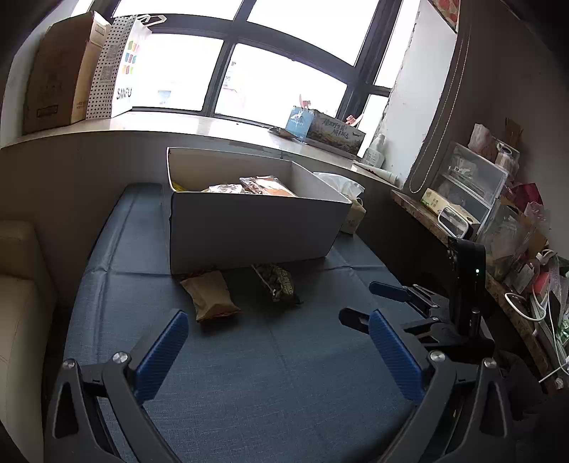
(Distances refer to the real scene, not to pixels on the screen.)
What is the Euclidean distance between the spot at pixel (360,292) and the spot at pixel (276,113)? 1.003 meters.
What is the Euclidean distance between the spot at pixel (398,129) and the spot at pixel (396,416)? 1.008 meters.
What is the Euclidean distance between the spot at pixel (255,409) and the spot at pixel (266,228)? 0.225 meters.
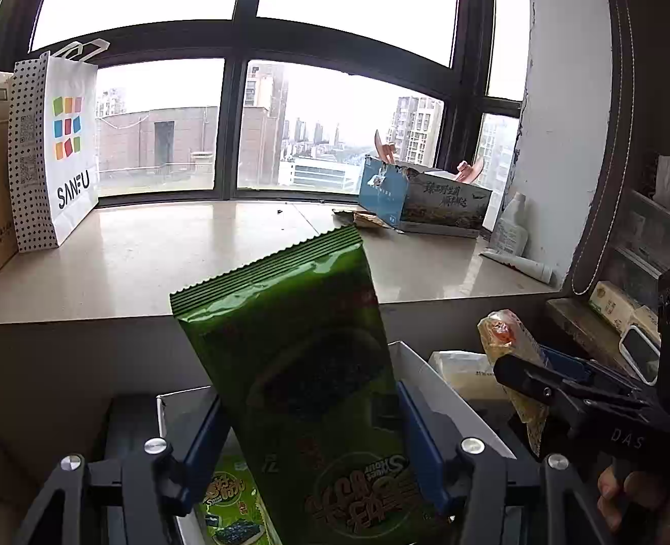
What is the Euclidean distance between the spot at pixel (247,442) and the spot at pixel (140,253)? 0.475 meters.
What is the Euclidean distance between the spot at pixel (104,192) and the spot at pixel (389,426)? 0.942 meters.
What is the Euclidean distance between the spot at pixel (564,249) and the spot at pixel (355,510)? 0.784 meters.
